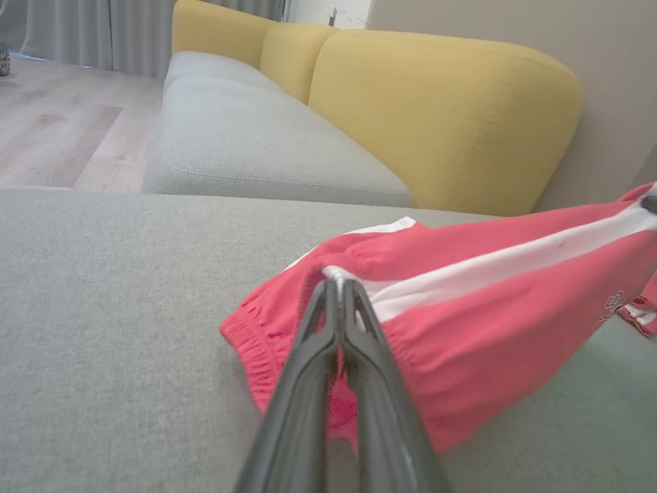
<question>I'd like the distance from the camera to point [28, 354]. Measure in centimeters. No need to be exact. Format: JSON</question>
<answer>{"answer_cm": 19}</answer>
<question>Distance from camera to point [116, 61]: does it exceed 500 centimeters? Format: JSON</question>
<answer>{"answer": false}</answer>
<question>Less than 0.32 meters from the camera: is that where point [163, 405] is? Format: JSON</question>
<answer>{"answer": true}</answer>
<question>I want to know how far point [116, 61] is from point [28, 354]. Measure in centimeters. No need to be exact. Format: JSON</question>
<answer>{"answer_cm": 382}</answer>
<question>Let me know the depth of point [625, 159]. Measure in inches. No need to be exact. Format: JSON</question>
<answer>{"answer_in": 28}</answer>
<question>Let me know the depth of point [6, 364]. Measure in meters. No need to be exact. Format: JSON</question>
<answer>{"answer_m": 0.18}</answer>
